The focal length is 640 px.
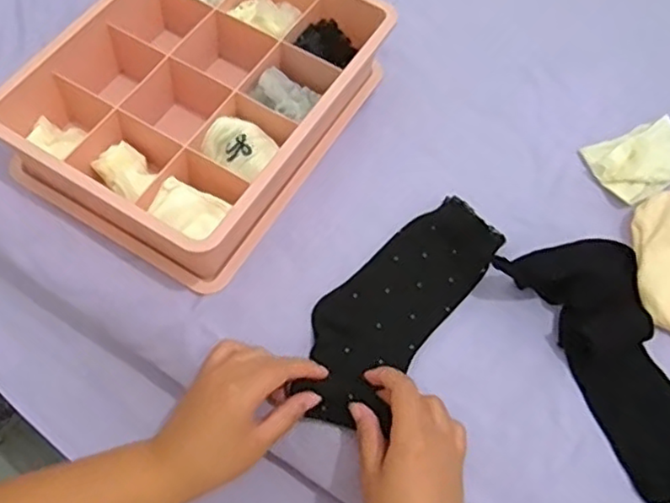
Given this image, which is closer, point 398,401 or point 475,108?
point 398,401

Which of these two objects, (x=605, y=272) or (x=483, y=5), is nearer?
(x=605, y=272)

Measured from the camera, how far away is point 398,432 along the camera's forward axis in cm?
42.6

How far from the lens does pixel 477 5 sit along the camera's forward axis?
696 millimetres

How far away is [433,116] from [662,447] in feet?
1.110

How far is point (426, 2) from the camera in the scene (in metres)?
0.693

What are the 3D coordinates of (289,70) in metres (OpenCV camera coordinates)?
(-0.041, -0.163, 0.580)

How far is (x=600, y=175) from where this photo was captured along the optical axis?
0.604 metres

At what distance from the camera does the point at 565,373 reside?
518 mm

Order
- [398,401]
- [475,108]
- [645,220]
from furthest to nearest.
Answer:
[475,108]
[645,220]
[398,401]

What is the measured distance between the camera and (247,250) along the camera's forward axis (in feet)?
1.744

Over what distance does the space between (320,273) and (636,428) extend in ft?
0.863

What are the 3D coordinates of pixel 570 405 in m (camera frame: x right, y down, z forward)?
(0.180, 0.118, 0.507)

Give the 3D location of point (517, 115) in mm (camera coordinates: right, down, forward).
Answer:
(176, -132, 639)

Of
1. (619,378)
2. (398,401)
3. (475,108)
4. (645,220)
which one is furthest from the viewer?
(475,108)

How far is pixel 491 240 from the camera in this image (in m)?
0.546

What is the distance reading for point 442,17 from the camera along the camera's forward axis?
68.3cm

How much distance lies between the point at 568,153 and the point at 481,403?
0.868ft

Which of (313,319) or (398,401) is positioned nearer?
(398,401)

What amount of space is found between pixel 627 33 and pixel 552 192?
0.733 ft

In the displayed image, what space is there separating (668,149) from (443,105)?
0.673 ft

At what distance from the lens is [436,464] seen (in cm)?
42.6
